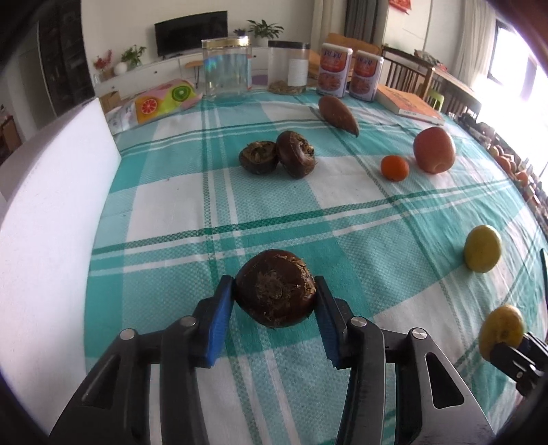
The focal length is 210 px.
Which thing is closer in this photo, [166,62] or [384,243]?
[384,243]

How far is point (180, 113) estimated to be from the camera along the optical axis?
0.989 feet

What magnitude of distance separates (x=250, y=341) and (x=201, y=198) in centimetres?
12.9

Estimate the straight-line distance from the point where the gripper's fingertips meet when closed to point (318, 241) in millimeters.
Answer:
55

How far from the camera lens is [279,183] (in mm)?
201

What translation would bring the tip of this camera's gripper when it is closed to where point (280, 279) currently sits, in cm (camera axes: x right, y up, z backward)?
(0.5, 0.7, 2.3)

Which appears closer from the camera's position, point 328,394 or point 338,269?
point 328,394

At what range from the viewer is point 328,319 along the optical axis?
0.083 meters

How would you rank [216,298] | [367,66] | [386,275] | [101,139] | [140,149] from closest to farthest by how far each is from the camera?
[216,298]
[386,275]
[101,139]
[140,149]
[367,66]

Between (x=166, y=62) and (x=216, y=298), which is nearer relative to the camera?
(x=216, y=298)

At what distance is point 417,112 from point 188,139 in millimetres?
493

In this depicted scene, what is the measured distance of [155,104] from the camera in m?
0.276

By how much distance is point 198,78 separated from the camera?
1921 mm

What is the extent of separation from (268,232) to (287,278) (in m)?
0.064

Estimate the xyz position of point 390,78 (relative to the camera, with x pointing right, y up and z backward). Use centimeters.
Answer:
(125.0, 155.5, -154.6)

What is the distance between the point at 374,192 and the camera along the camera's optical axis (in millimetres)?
201

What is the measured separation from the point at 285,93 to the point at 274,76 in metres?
0.045

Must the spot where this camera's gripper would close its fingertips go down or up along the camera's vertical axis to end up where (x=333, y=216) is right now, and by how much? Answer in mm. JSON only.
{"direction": "up", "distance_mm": 44}

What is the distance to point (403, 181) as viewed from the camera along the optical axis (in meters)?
0.216

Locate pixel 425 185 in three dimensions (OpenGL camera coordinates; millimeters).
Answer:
(197, 53, -215)

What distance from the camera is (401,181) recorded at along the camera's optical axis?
21.6cm

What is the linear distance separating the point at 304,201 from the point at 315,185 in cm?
2.5

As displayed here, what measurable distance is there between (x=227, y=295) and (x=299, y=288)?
0.037 m

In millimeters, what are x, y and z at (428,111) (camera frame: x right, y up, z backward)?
(412, 302, -377)

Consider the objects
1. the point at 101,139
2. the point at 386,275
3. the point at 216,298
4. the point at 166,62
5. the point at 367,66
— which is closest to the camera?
the point at 216,298

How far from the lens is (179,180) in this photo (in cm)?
20.0

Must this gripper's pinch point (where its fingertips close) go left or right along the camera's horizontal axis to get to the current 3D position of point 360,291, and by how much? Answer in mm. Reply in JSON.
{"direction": "right", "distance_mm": 65}
